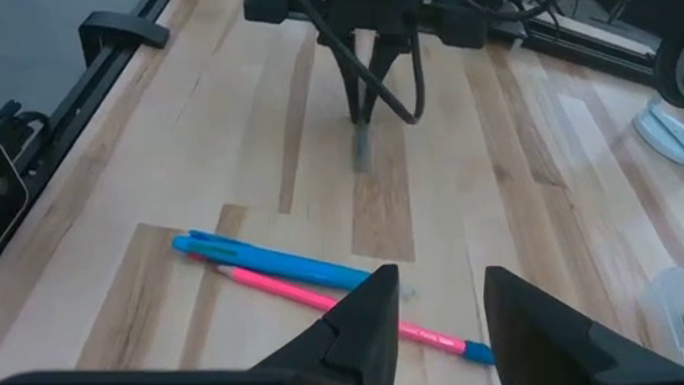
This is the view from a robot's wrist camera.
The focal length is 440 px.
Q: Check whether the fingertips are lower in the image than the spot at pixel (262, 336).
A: no
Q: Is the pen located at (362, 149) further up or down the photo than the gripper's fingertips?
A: up
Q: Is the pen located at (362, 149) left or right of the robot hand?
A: left
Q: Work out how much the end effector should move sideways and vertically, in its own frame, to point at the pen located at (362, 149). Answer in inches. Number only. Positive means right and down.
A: -1.7, 1.1
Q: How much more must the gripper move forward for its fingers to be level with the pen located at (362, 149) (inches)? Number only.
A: 10.4
